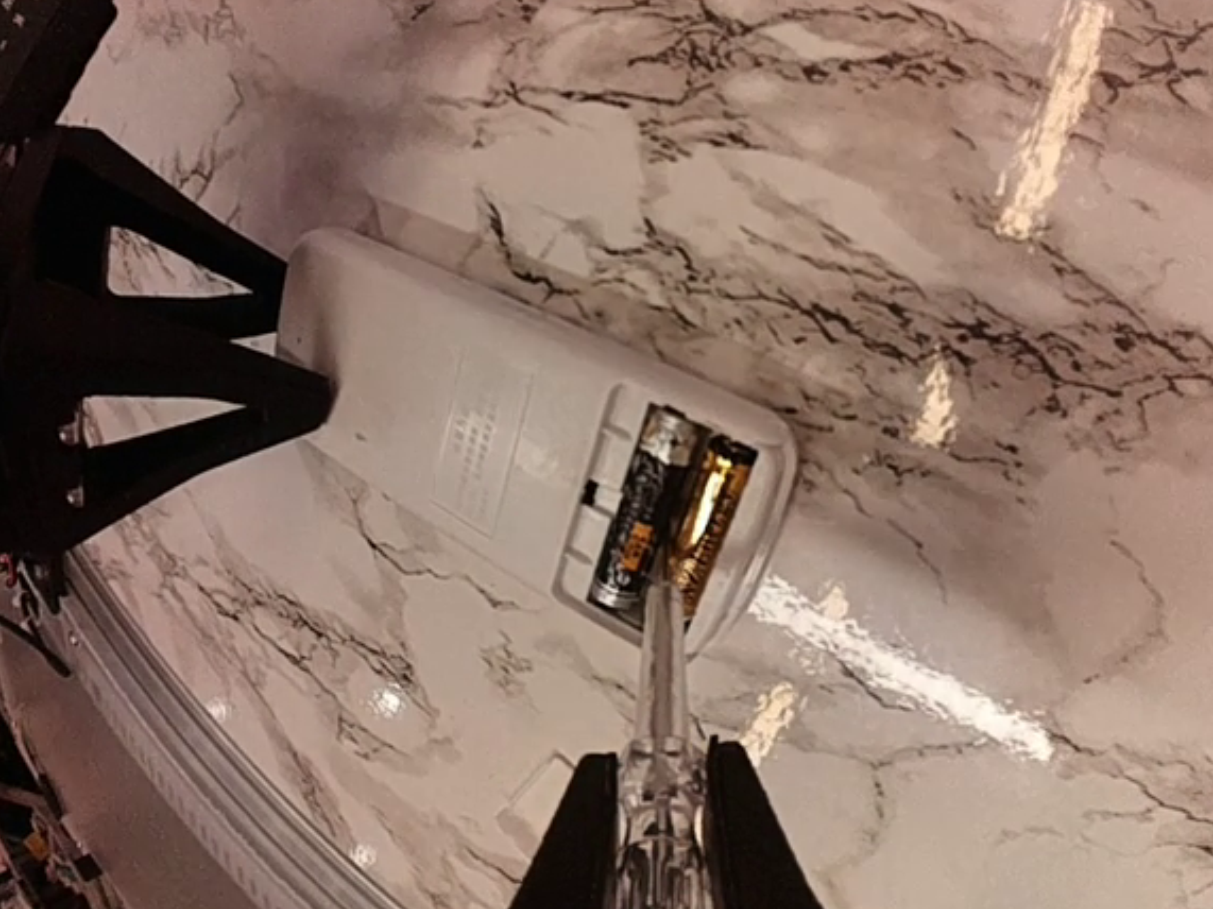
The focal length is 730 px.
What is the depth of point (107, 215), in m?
0.140
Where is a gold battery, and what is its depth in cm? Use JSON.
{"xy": [727, 466], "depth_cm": 12.7}
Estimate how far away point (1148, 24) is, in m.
0.093
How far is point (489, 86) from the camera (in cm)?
15.5
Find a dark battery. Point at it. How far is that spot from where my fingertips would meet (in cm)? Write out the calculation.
Where the fingertips would meet: pixel (657, 775), depth ≈ 9.4 cm
Dark battery: pixel (670, 440), depth ≈ 13.0 cm
Ahead = object depth - fingertip depth = 13.0 - 9.4 = 3.6 cm
Right of the fingertips ≈ 0.3 cm
Down from the fingertips ≈ -4.6 cm
Total distance = √(ahead² + right² + down²) = √(3.6² + 0.3² + (-4.6)²) = 5.8 cm
